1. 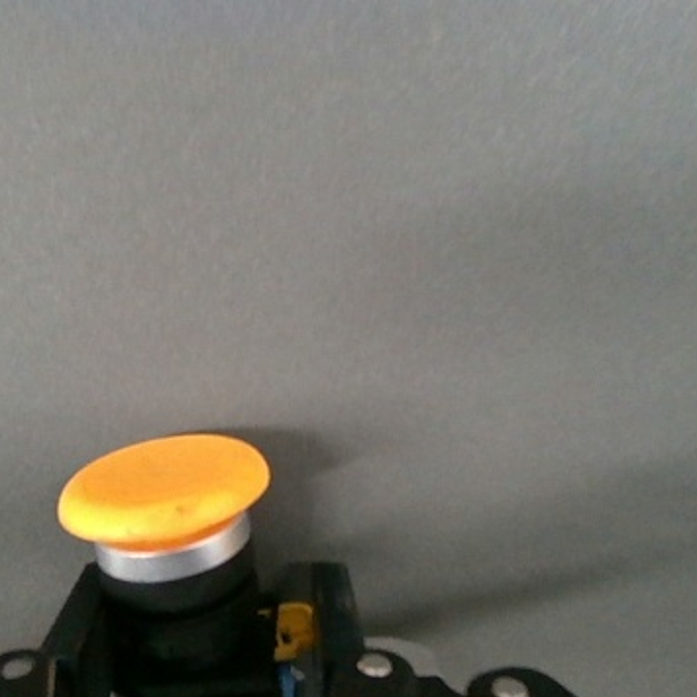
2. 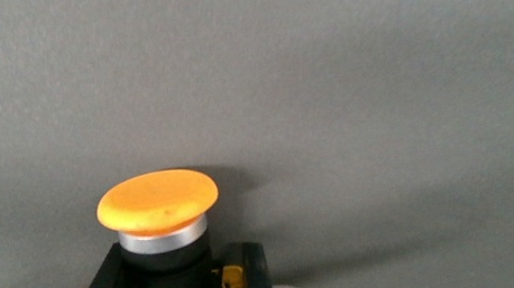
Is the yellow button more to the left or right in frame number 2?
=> Left.
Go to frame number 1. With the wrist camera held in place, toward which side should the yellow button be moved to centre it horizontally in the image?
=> Right.
